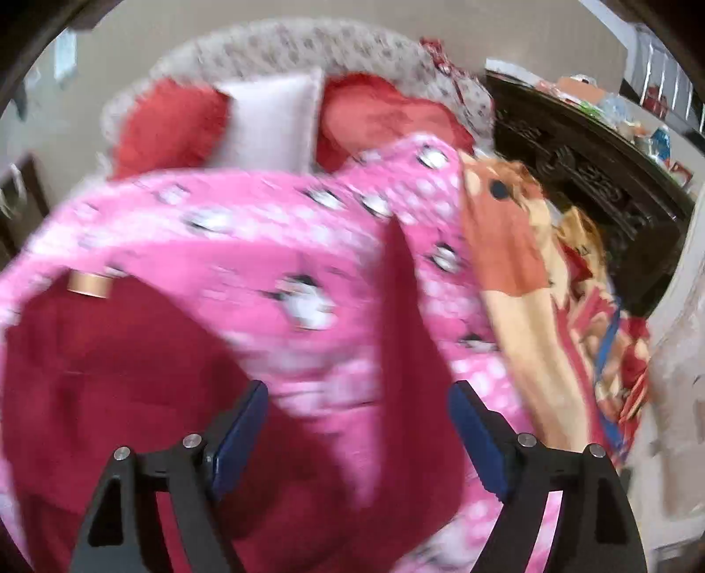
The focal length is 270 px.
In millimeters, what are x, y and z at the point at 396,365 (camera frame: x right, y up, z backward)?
(29, -36, -181)

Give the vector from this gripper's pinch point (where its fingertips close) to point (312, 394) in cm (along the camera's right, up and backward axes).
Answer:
(-3.2, -2.4, -6.2)

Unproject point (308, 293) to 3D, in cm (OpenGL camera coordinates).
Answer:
(-3.4, 1.4, -19.7)

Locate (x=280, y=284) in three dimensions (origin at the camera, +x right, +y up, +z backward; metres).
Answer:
(-0.055, 0.020, -0.197)

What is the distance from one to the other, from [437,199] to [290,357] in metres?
0.24

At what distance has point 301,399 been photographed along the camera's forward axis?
7.37 inches

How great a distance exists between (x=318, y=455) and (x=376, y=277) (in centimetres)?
14.3

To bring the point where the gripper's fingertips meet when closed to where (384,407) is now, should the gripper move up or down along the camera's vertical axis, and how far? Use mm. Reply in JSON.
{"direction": "down", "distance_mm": 27}

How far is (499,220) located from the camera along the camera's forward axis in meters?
0.24

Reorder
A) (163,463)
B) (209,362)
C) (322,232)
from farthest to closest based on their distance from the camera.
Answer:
(322,232) > (209,362) > (163,463)

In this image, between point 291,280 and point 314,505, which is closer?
point 314,505

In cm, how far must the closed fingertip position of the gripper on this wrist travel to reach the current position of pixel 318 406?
7.4

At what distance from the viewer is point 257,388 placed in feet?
0.33

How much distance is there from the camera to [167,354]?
147 millimetres

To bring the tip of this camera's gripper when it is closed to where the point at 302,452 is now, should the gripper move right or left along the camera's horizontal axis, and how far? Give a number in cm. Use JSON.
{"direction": "left", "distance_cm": 3.5}

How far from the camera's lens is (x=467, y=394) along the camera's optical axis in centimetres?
9.5

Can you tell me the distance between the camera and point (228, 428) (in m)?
0.07

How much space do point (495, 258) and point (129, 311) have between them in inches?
12.54

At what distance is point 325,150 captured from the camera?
60.1cm

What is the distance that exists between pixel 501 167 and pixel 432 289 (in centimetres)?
18.5

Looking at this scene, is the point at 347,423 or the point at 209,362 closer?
the point at 209,362

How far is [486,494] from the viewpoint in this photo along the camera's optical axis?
0.526ft

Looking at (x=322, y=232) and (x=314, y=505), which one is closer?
(x=314, y=505)

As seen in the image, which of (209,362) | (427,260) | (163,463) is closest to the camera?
(163,463)

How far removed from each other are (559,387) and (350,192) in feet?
1.05

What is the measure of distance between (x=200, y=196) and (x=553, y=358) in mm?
391

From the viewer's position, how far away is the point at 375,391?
0.18m
